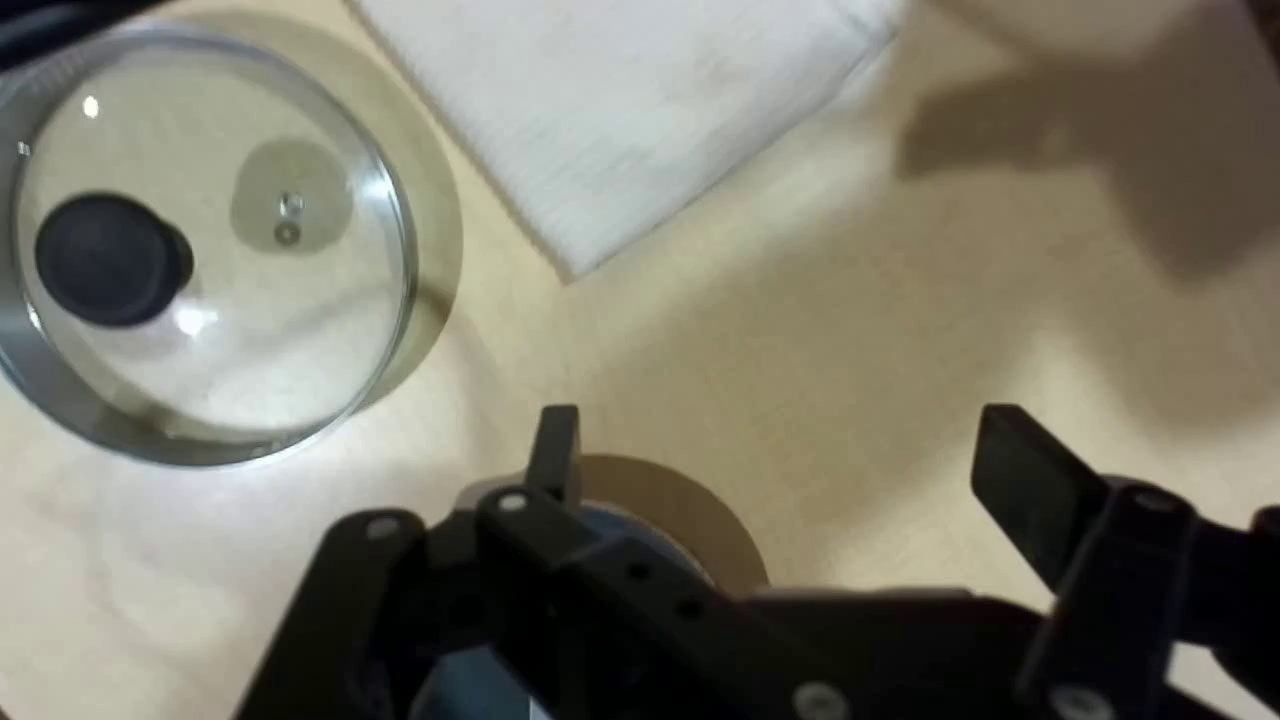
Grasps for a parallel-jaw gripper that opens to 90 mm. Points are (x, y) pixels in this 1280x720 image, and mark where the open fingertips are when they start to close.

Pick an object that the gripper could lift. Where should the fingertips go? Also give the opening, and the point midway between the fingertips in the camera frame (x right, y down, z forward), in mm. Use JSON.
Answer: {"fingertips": [[134, 167], [167, 345]], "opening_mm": 74, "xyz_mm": [-207, -44, 308]}

